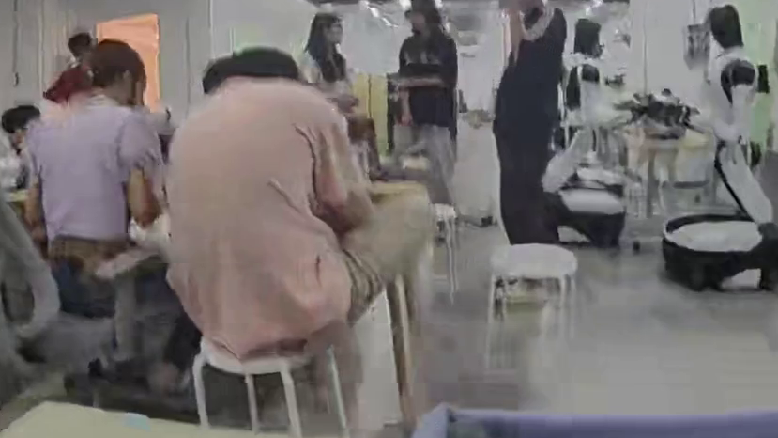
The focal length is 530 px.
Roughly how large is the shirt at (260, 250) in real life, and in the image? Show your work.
True size ≈ 59.0 cm
Endpoints: (260, 79), (260, 352)
Apparent size = 352 - 79 = 273 px
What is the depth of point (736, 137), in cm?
240.6
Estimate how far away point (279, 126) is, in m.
1.088
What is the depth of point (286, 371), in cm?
109.5
